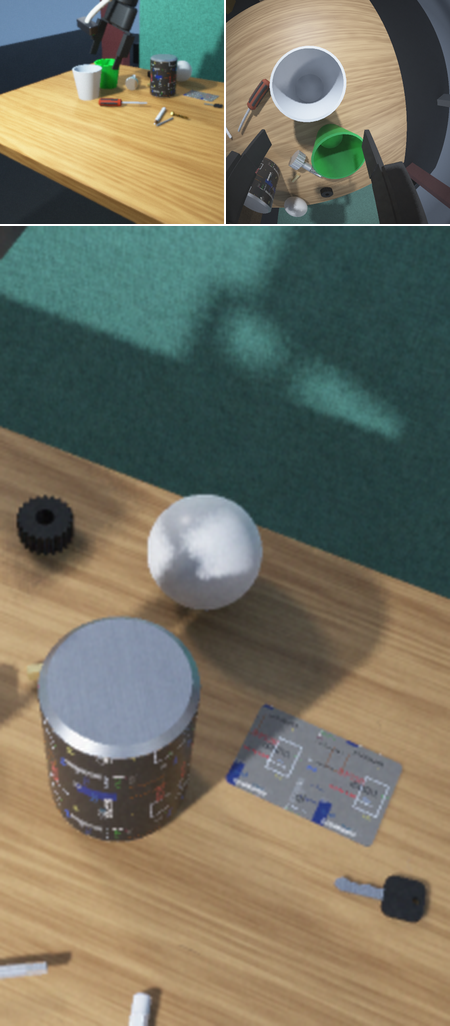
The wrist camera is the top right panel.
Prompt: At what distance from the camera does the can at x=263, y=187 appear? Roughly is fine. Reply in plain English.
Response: It's roughly 4 inches from the lens.

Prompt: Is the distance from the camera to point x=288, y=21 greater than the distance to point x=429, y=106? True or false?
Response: False

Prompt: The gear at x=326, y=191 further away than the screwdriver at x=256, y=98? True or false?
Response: True

